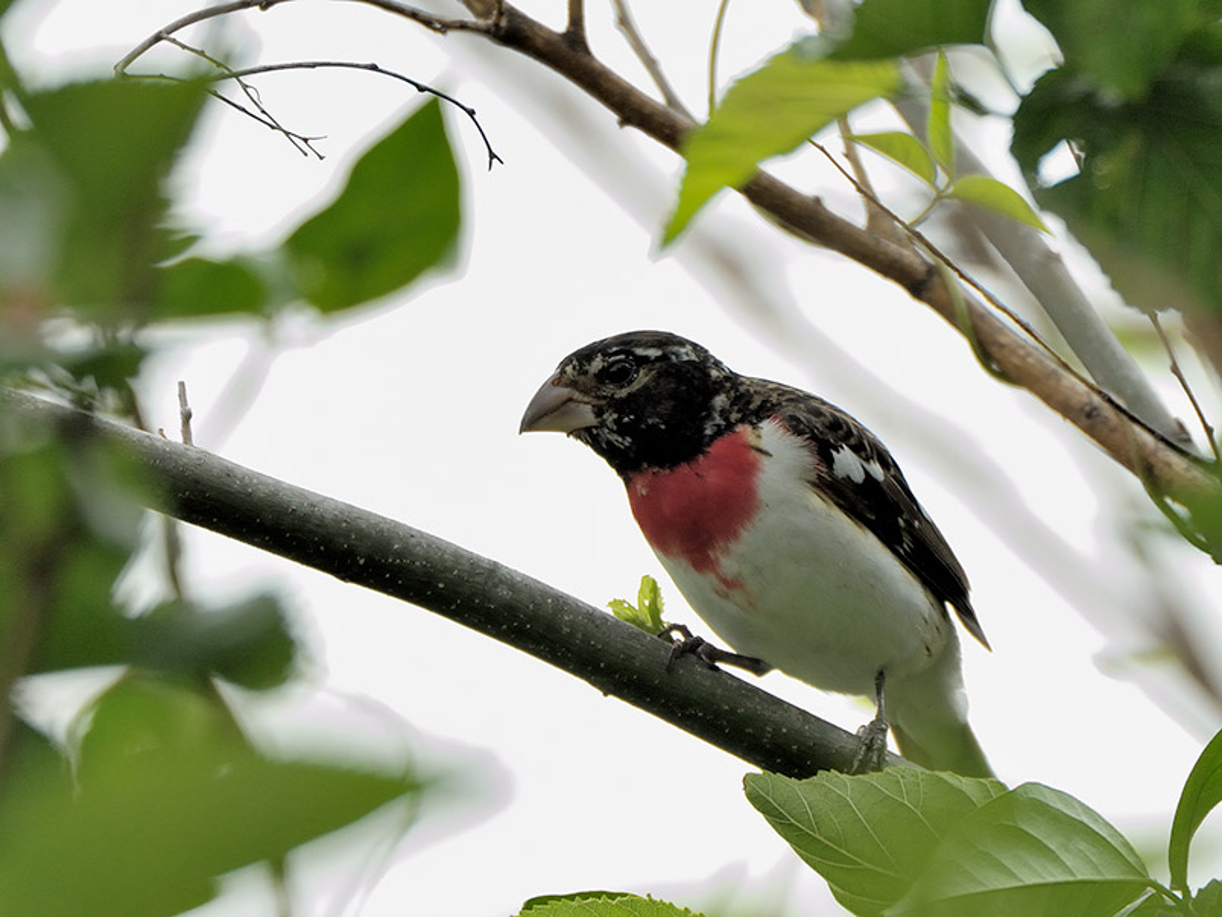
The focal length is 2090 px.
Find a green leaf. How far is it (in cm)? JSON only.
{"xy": [772, 122], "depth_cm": 50.7}
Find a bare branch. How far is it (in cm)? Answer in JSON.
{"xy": [370, 70], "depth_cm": 61.7}
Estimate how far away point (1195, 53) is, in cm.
50.3
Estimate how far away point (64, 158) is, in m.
0.374
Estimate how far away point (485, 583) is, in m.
0.625
